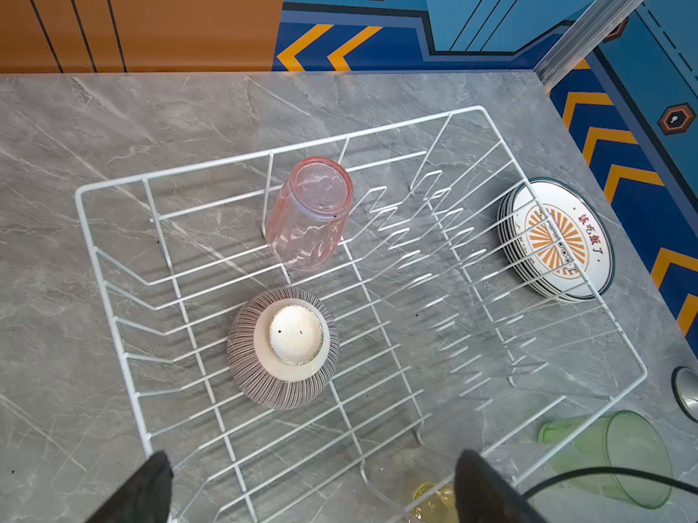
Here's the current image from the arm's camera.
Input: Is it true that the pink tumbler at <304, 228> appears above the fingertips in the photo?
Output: Yes.
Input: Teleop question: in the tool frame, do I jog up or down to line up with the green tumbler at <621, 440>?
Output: Down.
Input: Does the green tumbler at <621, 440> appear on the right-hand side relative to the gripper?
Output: Yes.
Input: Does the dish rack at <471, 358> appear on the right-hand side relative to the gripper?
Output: Yes.
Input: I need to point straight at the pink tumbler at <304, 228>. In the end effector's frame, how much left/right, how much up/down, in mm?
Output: Left by 6mm, then down by 24mm.
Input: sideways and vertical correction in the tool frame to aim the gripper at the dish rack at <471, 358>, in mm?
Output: Right by 202mm, then down by 199mm.
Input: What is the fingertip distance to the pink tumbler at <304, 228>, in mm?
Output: Approximately 250mm.
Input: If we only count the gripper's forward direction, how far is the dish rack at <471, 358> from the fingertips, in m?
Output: Approximately 0.285m.
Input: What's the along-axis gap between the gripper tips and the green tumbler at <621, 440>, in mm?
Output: Approximately 178mm.
